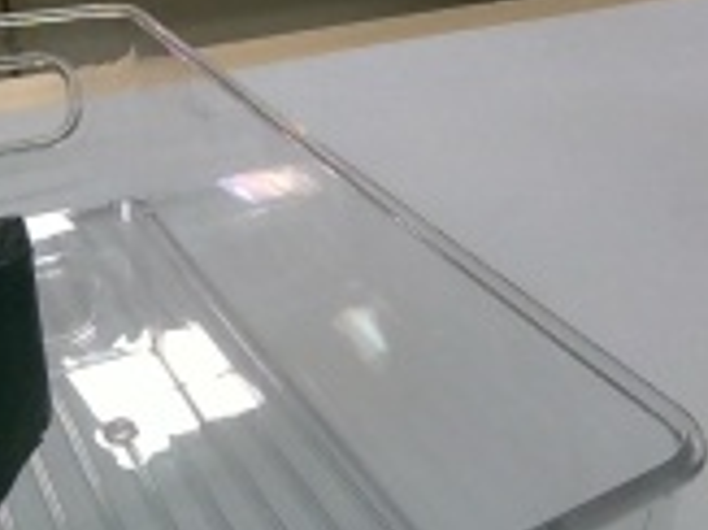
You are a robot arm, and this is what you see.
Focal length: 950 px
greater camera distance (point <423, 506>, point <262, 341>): point <262, 341>
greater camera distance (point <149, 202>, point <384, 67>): point <384, 67>
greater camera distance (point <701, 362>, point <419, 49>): point <419, 49>
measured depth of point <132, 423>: 0.248 metres
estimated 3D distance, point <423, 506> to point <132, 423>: 0.082 metres
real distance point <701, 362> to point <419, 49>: 0.292 metres
